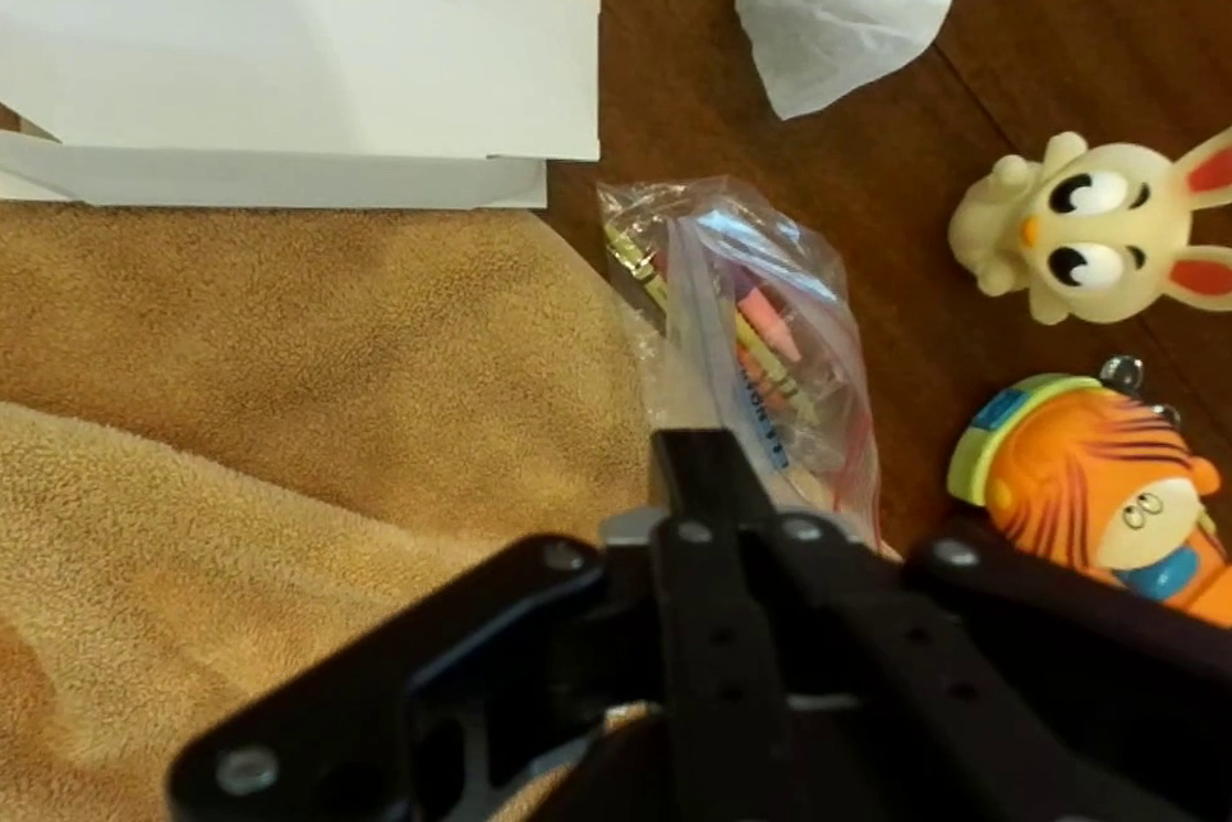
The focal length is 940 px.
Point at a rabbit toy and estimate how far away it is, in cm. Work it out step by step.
Position in the image: (1098, 229)
Endpoints: (1111, 144), (1134, 316)
Span in the image = √((1134 − 1111)² + (316 − 144)²) = 174 px
Actual span ≈ 5.8 cm
Depth = focal length × actual span ÷ span in the image = 940 × 5.8 ÷ 174 = 31.3 cm
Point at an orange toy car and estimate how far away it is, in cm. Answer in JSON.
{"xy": [1107, 496], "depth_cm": 37.3}
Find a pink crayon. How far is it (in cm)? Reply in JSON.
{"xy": [768, 325], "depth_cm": 35.5}
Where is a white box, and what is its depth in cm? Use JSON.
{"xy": [318, 69], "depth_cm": 28.6}
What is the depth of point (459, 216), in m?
0.34
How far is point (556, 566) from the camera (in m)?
0.12
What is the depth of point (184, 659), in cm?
34.8
